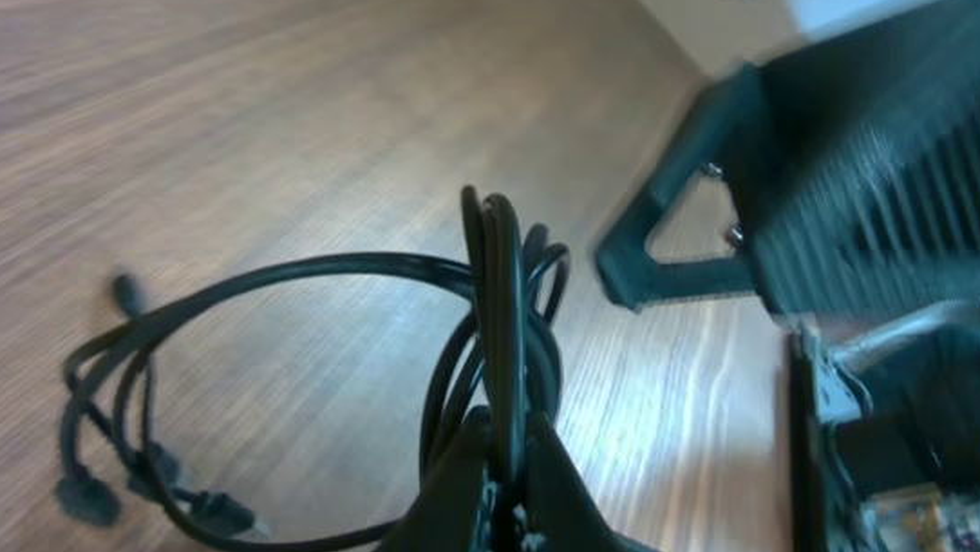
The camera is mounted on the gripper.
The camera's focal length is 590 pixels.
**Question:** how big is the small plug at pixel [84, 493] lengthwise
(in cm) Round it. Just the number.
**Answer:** 2

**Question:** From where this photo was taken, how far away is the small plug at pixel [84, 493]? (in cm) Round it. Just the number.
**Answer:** 19

